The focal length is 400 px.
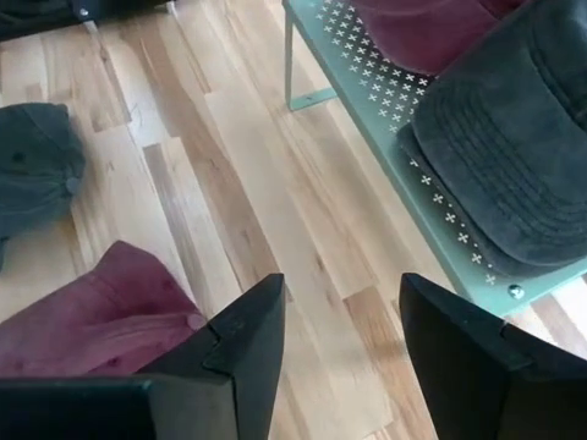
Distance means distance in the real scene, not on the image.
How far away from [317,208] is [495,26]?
238 millimetres

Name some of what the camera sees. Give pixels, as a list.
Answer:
- rack (402,159)

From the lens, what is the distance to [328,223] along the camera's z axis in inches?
16.90

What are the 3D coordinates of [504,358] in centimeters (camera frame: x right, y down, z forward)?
(3.3, 2.2, 6.0)

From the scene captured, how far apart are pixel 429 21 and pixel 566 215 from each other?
0.159 m

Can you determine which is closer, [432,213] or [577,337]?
[432,213]

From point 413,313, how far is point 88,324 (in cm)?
32.9

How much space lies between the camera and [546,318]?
1.289 ft

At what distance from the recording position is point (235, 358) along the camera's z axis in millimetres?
62

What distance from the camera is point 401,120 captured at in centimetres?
30.0

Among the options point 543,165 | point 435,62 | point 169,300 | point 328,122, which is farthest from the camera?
point 328,122

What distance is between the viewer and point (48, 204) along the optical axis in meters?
0.386

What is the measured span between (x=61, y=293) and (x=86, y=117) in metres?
0.224

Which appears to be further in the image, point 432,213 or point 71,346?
point 71,346

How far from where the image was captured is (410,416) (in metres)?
0.354

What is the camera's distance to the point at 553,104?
21.0 cm

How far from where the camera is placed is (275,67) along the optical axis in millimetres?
514

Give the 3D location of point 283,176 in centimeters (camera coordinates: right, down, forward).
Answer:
(-1.1, -4.9, 45.1)
